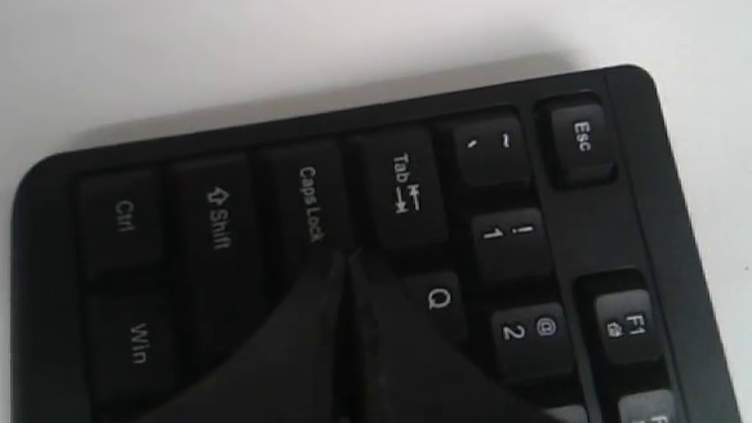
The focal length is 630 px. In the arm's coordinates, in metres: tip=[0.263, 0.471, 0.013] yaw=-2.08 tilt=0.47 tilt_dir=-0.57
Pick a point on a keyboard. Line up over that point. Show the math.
Keyboard: at (521, 204)
Where the gripper would land: (338, 310)
Error right in the picture: about 0.037 m
Error up in the picture: about 0.024 m
Picture right, in the arm's axes = (cos(yaw), sin(yaw)) = (cos(-2.08), sin(-2.08)) = (-0.487, -0.873)
Picture up, in the arm's axes = (-sin(yaw), cos(yaw)) = (0.873, -0.487)
Move = error right * picture right + error up * picture up = 0.037 * (-0.487, -0.873) + 0.024 * (0.873, -0.487) = (0.003, -0.044) m
Goal = tip + move = (0.263, 0.471) + (0.003, -0.044) = (0.266, 0.427) m
Distance to move = sqrt(0.003^2 + (-0.044)^2) = 0.044 m
Lined up before the move (within 0.02 m)? 0.044 >= 0.02, so no
